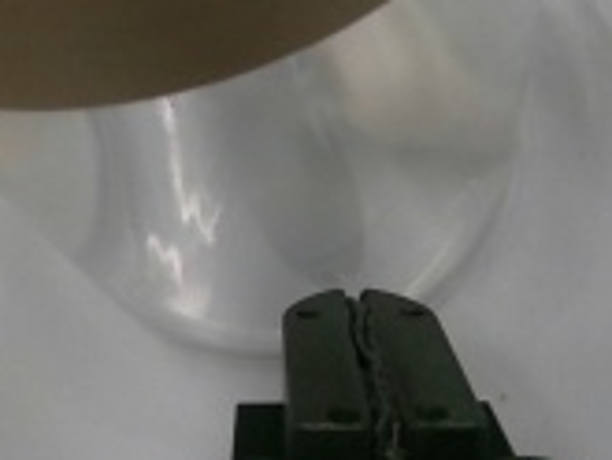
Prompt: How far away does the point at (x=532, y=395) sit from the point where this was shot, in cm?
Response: roughly 12.5 centimetres

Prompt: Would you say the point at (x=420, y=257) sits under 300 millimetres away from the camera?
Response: yes

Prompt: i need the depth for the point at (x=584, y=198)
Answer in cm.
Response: roughly 13.8 centimetres

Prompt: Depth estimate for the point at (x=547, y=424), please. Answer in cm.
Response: roughly 12.2 centimetres

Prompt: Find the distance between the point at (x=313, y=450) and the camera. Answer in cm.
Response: roughly 7.5 centimetres

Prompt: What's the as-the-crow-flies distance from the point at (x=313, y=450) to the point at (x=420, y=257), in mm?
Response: roughly 68 millimetres

